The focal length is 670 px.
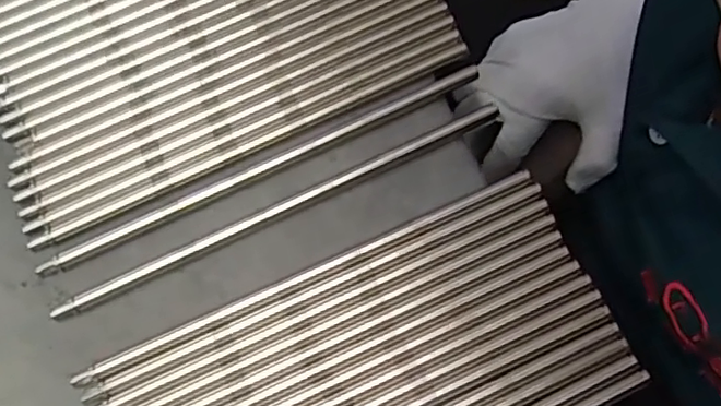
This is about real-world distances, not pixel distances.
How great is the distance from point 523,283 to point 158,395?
17.1 centimetres

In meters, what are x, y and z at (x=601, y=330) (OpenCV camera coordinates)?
(0.109, 0.057, 0.304)

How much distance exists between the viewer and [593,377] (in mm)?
300

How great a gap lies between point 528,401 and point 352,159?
136mm

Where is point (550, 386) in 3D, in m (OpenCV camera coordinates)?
(0.084, 0.082, 0.299)

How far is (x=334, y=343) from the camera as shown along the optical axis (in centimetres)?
30.1

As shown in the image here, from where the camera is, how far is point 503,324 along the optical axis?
30.5 centimetres

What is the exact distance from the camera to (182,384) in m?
0.296

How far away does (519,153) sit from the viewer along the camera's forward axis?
0.397m

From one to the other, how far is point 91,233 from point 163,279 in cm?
4.1

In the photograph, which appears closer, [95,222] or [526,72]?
[95,222]

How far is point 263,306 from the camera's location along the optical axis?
0.304 metres

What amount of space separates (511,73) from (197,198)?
191 mm

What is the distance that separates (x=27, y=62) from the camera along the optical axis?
0.327 meters

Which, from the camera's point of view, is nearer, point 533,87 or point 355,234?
point 355,234

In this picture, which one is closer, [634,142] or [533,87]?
[634,142]

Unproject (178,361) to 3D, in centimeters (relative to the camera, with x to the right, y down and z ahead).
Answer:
(-8.1, 7.0, 29.8)

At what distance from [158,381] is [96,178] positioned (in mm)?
99

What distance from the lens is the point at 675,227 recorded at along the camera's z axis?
0.288m

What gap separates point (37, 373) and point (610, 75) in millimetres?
319

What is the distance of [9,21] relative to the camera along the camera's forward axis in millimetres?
335
